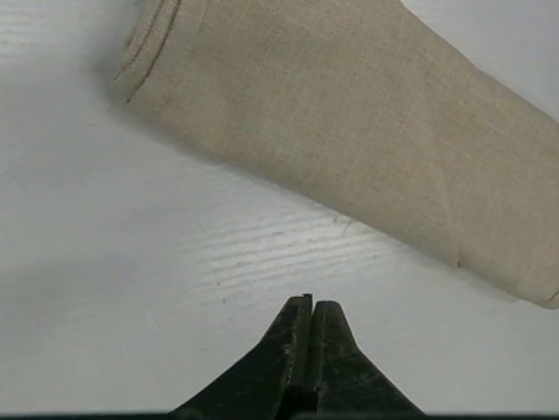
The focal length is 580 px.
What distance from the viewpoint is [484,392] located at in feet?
1.04

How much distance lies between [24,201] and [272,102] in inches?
3.81

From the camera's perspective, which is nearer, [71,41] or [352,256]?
[71,41]

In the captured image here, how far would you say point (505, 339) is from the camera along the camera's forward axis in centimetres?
31.7

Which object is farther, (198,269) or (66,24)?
(198,269)

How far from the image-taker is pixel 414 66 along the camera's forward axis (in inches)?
9.01

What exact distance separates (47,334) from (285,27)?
14.6cm

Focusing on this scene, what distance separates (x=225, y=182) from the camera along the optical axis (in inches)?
9.47

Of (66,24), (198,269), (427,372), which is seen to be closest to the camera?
(66,24)

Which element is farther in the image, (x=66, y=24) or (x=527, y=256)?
(x=527, y=256)

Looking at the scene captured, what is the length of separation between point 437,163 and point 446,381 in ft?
0.44

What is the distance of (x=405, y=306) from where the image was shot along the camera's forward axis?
286mm

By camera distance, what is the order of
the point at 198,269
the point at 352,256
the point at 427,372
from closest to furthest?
the point at 198,269 < the point at 352,256 < the point at 427,372

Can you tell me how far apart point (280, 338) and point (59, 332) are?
0.481 ft

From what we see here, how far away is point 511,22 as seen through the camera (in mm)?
277

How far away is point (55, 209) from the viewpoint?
219mm

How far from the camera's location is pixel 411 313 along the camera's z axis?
288 mm

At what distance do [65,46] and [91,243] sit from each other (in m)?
0.07

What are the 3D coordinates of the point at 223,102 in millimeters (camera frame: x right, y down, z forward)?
(-20, -40, 219)

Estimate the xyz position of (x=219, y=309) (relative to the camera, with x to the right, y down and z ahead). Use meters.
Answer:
(-0.026, 0.043, 0.249)

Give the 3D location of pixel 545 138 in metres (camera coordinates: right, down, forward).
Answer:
(0.131, -0.035, 0.274)

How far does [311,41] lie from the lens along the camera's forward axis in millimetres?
216

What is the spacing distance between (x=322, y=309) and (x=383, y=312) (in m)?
0.16
